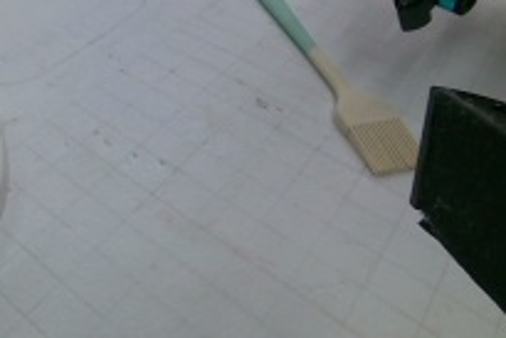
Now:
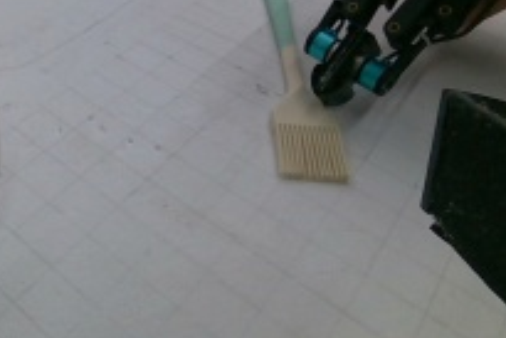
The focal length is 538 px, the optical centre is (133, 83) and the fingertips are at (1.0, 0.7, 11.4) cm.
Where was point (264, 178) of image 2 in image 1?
[265, 192]
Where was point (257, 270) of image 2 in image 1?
[259, 283]
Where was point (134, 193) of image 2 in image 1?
[140, 208]
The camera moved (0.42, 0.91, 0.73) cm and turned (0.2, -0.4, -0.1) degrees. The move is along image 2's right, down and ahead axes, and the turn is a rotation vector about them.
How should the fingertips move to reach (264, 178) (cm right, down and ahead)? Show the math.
In image 1: (265, 192)
Lens distortion: small
Without the rotation = (265, 192) rotated by (-0.2, 0.4, 0.1) degrees = (269, 194)
Shift in y = 194 - 178 = 16 px
Pixels from centre = 194 - 83 = 111 px
Depth = (focal length * move down - pixels from centre * move ahead) / shift = (538 * 0.91 - 111 * 0.73) / 16 = (489.58 - 81.03) / 16 = 408.55 / 16 = 25.5 cm
Right of the camera = (x - centre x) * depth / focal length = (264 - 133) * 25.5 / 538 = 6.2 cm
Down from the camera = (y - centre y) * depth / focal length = (178 - 83) * 25.5 / 538 = 4.5 cm
Offset = (right, down, depth) - fingertips = (6.2, 4.5, 25.5) - (1.0, 0.7, 11.4) = (5.2, 3.8, 14.1) cm
Between the fingers? no
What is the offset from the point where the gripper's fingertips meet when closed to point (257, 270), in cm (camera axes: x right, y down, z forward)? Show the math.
In image 1: (259, 283)
Lens distortion: small
Without the rotation = (259, 283) rotated by (-0.2, 0.4, 0.1) degrees = (263, 286)
Shift in y = 286 - 270 = 16 px
Pixels from centre = 286 - 83 = 203 px
Depth = (focal length * move down - pixels from centre * move ahead) / shift = (538 * 0.91 - 203 * 0.73) / 16 = (489.58 - 148.19) / 16 = 341.39 / 16 = 21.3 cm
Right of the camera = (x - centre x) * depth / focal length = (257 - 133) * 21.3 / 538 = 4.9 cm
Down from the camera = (y - centre y) * depth / focal length = (270 - 83) * 21.3 / 538 = 7.4 cm
Offset = (right, down, depth) - fingertips = (4.9, 7.4, 21.3) - (1.0, 0.7, 11.4) = (3.9, 6.7, 9.9) cm
Between the fingers? no
